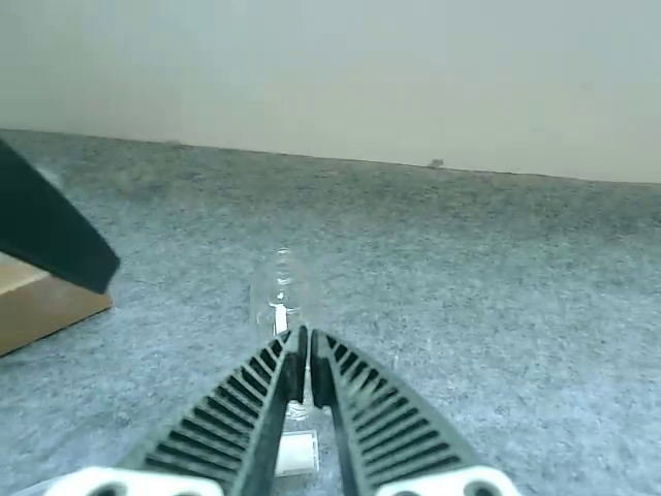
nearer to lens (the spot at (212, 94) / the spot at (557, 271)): The spot at (557, 271).
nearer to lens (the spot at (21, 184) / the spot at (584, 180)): The spot at (21, 184).
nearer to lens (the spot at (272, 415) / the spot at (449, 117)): The spot at (272, 415).
